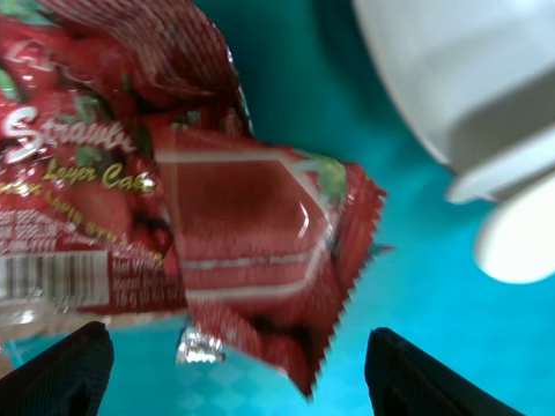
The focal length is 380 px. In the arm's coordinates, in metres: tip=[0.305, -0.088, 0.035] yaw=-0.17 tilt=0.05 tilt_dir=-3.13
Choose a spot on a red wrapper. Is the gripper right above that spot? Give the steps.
Red wrapper: pixel (275, 207)
Where the gripper would land: (235, 341)
Gap right in the picture ≈ 0.008 m
Gap up in the picture ≈ 0.034 m
Picture right, in the arm's axes = (cos(yaw), sin(yaw)) = (cos(-0.17), sin(-0.17)) = (0.986, -0.169)
Picture up, in the arm's axes = (-sin(yaw), cos(yaw)) = (0.169, 0.986)
Move = gap right × picture right + gap up × picture up = 0.008 × (0.986, -0.169) + 0.034 × (0.169, 0.986) = (0.014, 0.032) m
Goal = tip + move = (0.305, -0.088) + (0.014, 0.032) = (0.319, -0.056) m
Length of the move = √(0.014² + 0.032²) = 0.035 m
Lined up (within 0.02 m)? 0.035 ≥ 0.02, so no
